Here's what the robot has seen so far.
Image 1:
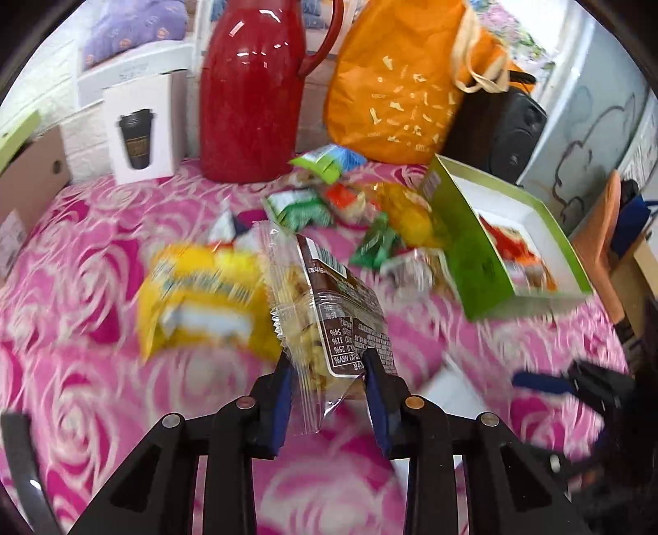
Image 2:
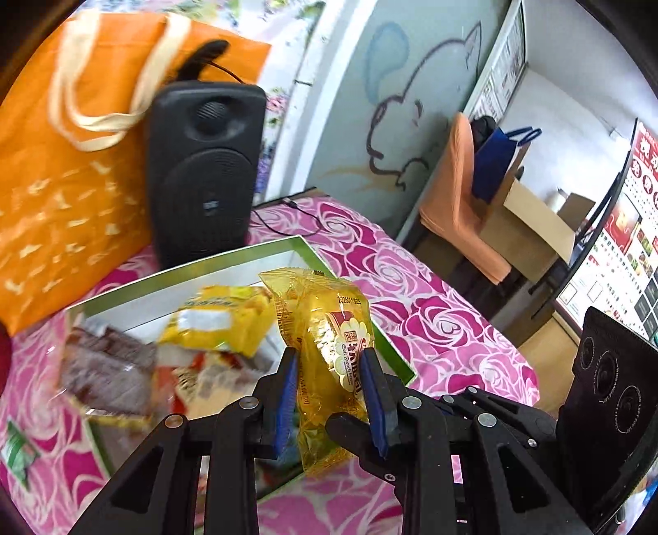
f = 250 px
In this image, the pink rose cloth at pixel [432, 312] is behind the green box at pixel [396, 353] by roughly 0.158 meters.
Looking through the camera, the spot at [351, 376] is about 0.113 meters away.
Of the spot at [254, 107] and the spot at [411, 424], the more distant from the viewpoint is the spot at [254, 107].
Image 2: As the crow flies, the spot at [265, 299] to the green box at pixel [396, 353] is 0.135 meters.
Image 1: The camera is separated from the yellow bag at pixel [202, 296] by 0.134 meters.
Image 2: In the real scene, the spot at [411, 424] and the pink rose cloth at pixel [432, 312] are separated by 0.355 meters, point to point.
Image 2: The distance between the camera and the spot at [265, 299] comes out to 0.218 meters.
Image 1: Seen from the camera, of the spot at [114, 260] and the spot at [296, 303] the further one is the spot at [114, 260].
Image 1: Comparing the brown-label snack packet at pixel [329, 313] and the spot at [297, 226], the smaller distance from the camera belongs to the brown-label snack packet at pixel [329, 313].
